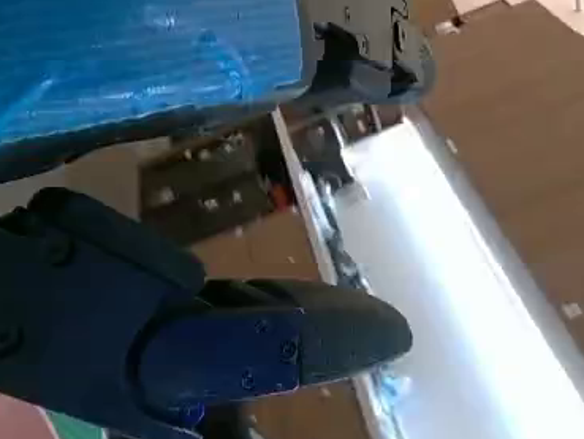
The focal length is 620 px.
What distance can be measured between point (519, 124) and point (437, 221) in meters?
0.57

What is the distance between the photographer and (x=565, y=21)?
10.711 ft

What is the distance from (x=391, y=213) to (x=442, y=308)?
0.65 metres

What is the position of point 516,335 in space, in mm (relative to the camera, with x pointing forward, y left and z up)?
(2327, -855, -439)

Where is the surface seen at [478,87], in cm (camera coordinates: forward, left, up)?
(303.9, -92.7, 65.2)

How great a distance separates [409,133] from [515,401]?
5.508 ft

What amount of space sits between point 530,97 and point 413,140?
688 millimetres

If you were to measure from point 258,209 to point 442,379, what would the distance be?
1188 millimetres

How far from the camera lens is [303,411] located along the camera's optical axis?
2059 millimetres

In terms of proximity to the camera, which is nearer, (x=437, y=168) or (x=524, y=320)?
(x=524, y=320)

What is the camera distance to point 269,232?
9.126 feet

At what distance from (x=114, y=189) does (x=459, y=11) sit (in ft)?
7.66

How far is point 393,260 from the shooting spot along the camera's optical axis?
2.80 meters

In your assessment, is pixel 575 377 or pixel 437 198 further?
pixel 437 198

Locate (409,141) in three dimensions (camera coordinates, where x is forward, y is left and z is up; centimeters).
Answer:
(335.1, -63.7, 42.1)

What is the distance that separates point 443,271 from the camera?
2.65m

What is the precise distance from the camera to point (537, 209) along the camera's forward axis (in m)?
2.39

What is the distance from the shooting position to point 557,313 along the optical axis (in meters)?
2.06

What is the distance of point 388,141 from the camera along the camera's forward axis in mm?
3409

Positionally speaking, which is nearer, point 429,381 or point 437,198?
point 429,381

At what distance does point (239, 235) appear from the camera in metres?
2.83
